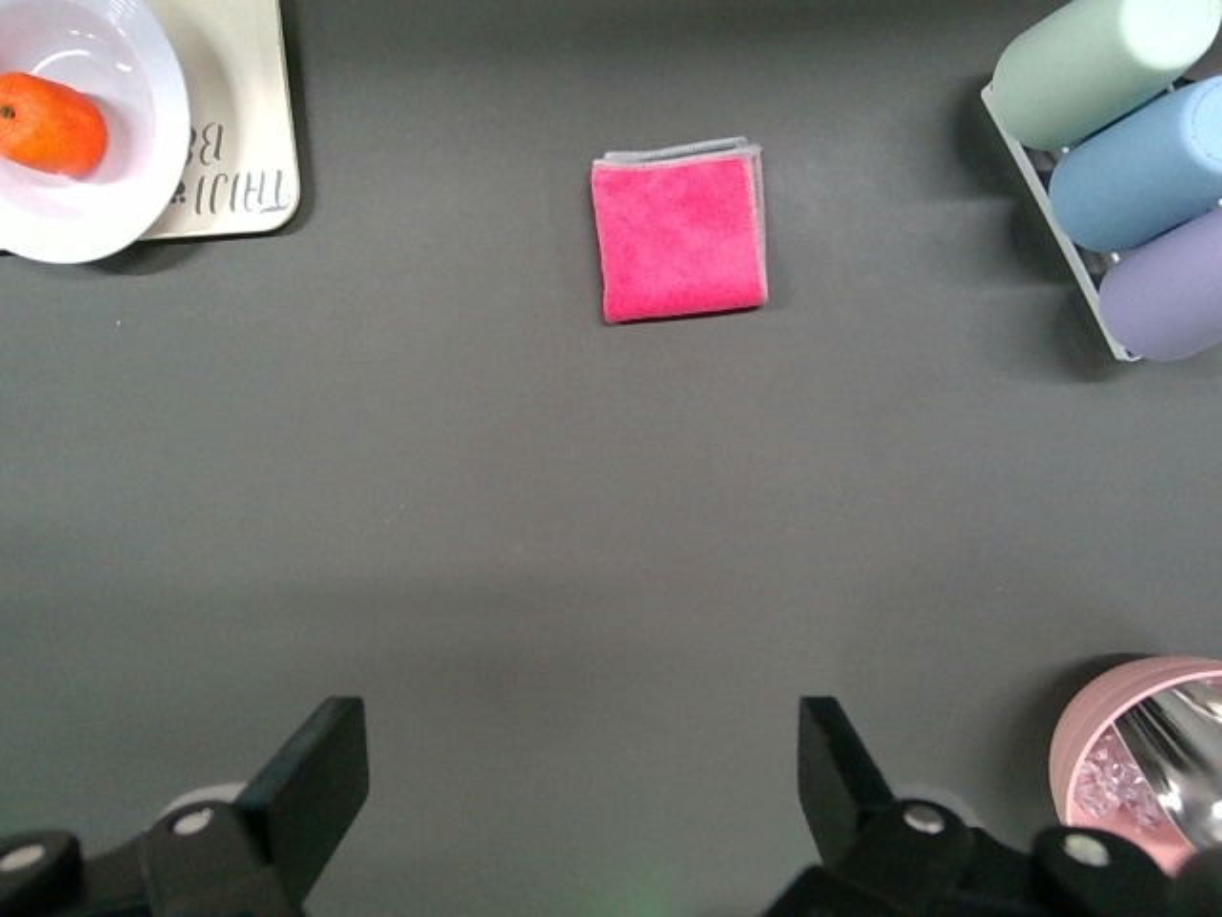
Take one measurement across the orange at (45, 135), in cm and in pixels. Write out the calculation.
Physical size ≈ 6.4 cm
Endpoints: (36, 168), (61, 84)
Size in pixels = √((61 - 36)² + (168 - 84)²) = 88 px
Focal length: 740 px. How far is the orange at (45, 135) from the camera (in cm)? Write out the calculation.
Distance = focal length × physical size / size in pixels = 740 × 6.4 / 88 = 53.8 cm
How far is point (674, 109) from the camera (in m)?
0.540
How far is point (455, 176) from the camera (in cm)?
56.2
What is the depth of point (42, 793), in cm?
68.0
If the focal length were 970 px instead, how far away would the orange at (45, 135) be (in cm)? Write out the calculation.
Distance = focal length × physical size / size in pixels = 970 × 6.4 / 88 = 70.5 cm
